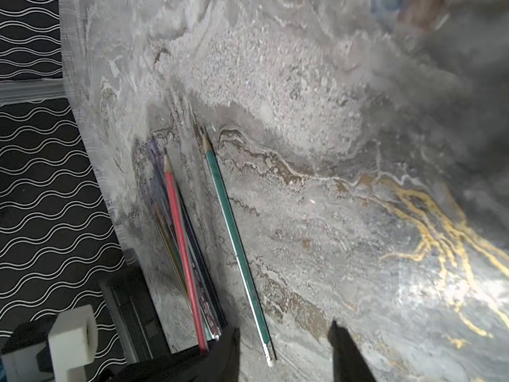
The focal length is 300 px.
Compute the depth of the green pencil seen at <207, 145> in camera coordinates. (in centimetres) Roughly is fine. Digits only.
23

how much to nudge the hand left or right for the green pencil seen at <207, 145>
(in centimetres) Roughly is fine. Digits only. Count right as positive.
-6

